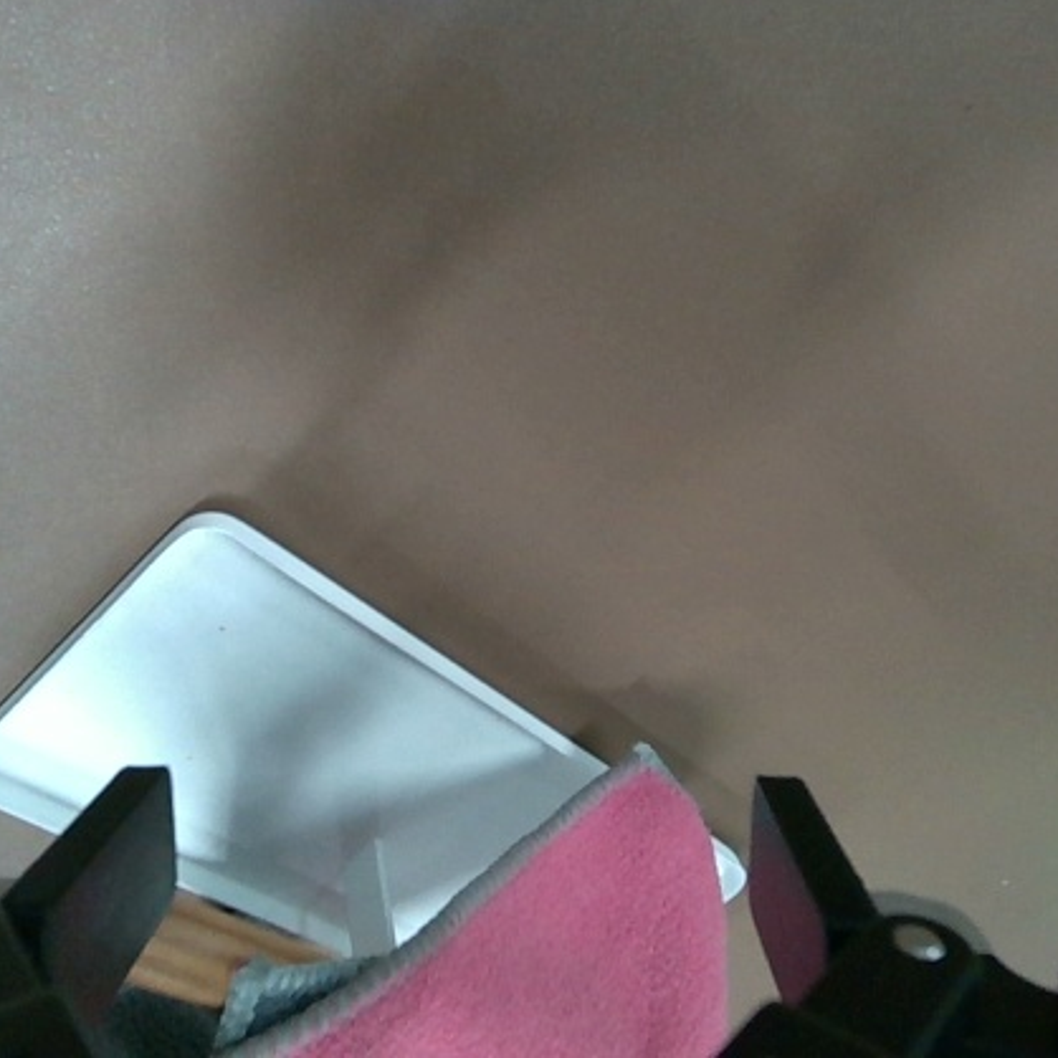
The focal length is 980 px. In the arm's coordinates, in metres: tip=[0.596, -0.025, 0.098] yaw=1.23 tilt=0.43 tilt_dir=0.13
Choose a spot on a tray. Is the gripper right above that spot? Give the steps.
Tray: pixel (254, 704)
Going straight down, the gripper lands at: (402, 522)
Gap right in the image ≈ -0.045 m
Gap up in the image ≈ -0.050 m
Image right, in the arm's axes = (cos(yaw), sin(yaw)) = (cos(1.23), sin(1.23)) = (0.334, 0.942)
Image up, in the arm's axes = (-sin(yaw), cos(yaw)) = (-0.942, 0.334)
Move = gap right × image right + gap up × image up = -0.045 × (0.334, 0.942) + (-0.050) × (-0.942, 0.334) = (0.032, -0.059) m
Target = tip + move = (0.596, -0.025) + (0.032, -0.059) = (0.628, -0.084) m
Distance to move = √(0.032² + (-0.059)²) = 0.067 m
Lined up (within 0.02 m)? 0.067 ≥ 0.02, so no
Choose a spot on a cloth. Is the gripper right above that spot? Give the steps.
Cloth: pixel (545, 947)
Going straight down, the gripper lands at: (402, 522)
Gap right in the image ≈ 0.019 m
Gap up in the image ≈ -0.068 m
Image right, in the arm's axes = (cos(yaw), sin(yaw)) = (cos(1.23), sin(1.23)) = (0.334, 0.942)
Image up, in the arm's axes = (-sin(yaw), cos(yaw)) = (-0.942, 0.334)
Move = gap right × image right + gap up × image up = 0.019 × (0.334, 0.942) + (-0.068) × (-0.942, 0.334) = (0.070, -0.005) m
Target = tip + move = (0.596, -0.025) + (0.070, -0.005) = (0.666, -0.030) m
Distance to move = √(0.070² + (-0.005)²) = 0.070 m
Lined up (within 0.02 m)? 0.070 ≥ 0.02, so no
